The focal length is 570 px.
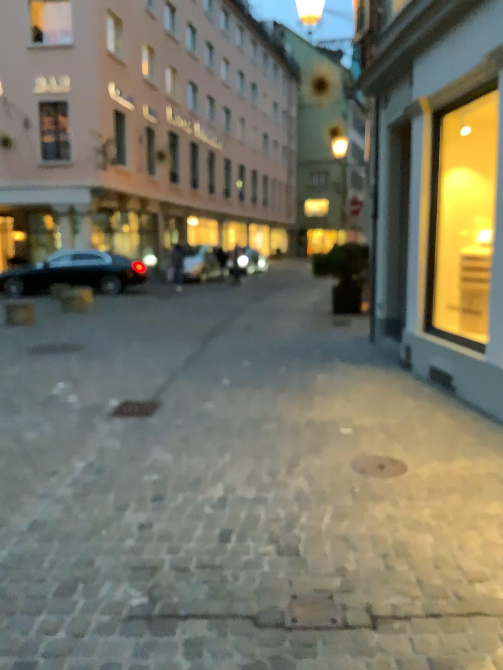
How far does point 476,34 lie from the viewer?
4480 mm

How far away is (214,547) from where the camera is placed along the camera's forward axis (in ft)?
8.28

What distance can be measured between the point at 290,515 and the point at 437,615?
3.03ft

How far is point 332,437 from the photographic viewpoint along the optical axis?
3977mm

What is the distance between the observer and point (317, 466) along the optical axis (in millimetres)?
3443

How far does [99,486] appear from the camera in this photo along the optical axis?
3.23 metres

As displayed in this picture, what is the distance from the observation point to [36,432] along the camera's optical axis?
4.21 meters

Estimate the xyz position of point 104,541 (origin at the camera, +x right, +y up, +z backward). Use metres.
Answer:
(-0.67, -0.98, -2.61)

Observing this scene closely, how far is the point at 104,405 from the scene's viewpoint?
193 inches

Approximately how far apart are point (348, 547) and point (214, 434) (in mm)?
1781

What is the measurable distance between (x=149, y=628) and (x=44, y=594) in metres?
0.50

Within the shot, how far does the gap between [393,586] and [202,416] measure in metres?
2.60

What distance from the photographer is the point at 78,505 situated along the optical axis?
9.86 ft

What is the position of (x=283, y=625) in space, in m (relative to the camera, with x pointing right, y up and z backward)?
(0.11, -1.04, -1.99)

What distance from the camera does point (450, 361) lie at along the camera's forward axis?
4.98m

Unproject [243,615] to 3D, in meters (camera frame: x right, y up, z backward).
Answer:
(-0.02, -1.04, -2.05)

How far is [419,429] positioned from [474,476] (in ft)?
2.86

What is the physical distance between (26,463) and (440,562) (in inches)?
100.0
